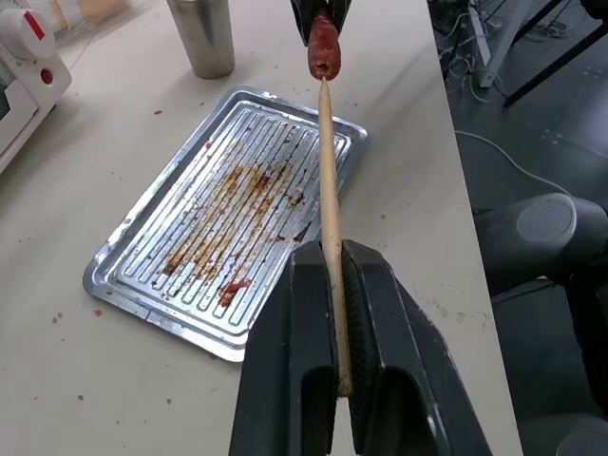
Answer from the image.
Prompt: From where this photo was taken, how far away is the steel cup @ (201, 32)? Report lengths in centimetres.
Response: 34.1

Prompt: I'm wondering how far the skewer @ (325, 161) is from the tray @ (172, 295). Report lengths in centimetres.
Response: 16.4

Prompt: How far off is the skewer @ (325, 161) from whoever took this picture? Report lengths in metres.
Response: 0.124

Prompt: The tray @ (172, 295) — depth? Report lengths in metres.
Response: 0.243

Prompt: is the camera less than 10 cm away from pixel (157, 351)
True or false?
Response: false

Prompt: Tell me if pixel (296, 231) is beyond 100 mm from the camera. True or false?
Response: true

